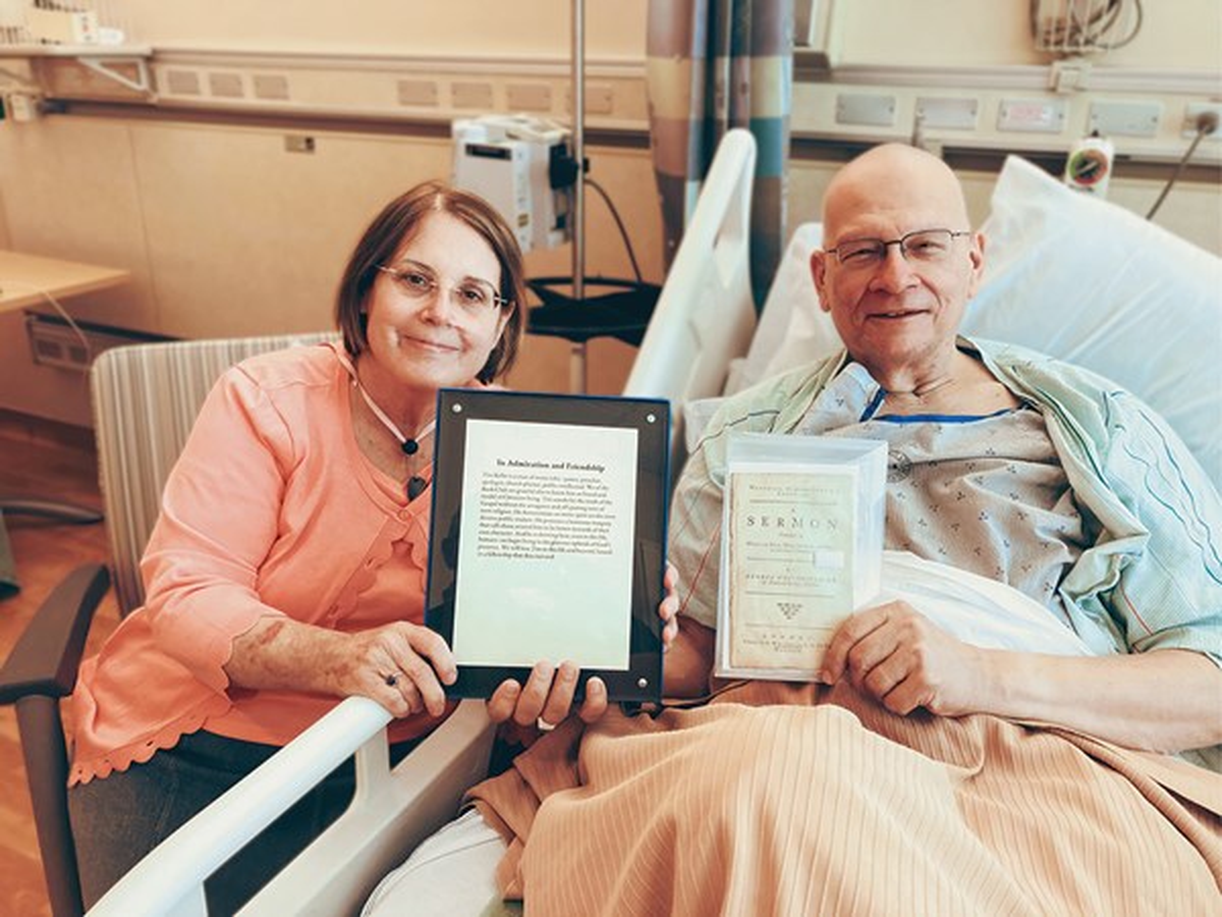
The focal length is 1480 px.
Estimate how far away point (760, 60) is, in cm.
217.0
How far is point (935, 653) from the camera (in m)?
1.398
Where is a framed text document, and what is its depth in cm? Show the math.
Pixel: (548, 536)
Opposite edges: (540, 394), (557, 663)
Apparent span = √((557 − 540)² + (663 − 394)²) = 270 px
True span ≈ 25.6 cm
Distance = focal length × true span ÷ apparent span = 1480 × 25.6 ÷ 270 = 140.3 cm
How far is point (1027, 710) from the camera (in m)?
1.413
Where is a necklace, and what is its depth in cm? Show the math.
Pixel: (398, 435)
Opposite edges: (349, 363), (426, 486)
Apparent span = √((426 − 349)² + (486 − 363)²) = 145 px
True span ≈ 15.5 cm
Distance = focal length × true span ÷ apparent span = 1480 × 15.5 ÷ 145 = 158.2 cm
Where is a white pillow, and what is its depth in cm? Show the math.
Pixel: (1060, 300)
Opposite edges: (779, 272), (1218, 316)
Apparent span = √((1218 − 779)² + (316 − 272)²) = 441 px
True span ≈ 56.1 cm
Distance = focal length × true span ÷ apparent span = 1480 × 56.1 ÷ 441 = 188.3 cm
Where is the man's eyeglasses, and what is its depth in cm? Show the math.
Pixel: (909, 247)
Opposite edges: (827, 253), (970, 233)
Apparent span = √((970 − 827)² + (253 − 233)²) = 144 px
True span ≈ 15.6 cm
Distance = focal length × true span ÷ apparent span = 1480 × 15.6 ÷ 144 = 160.3 cm
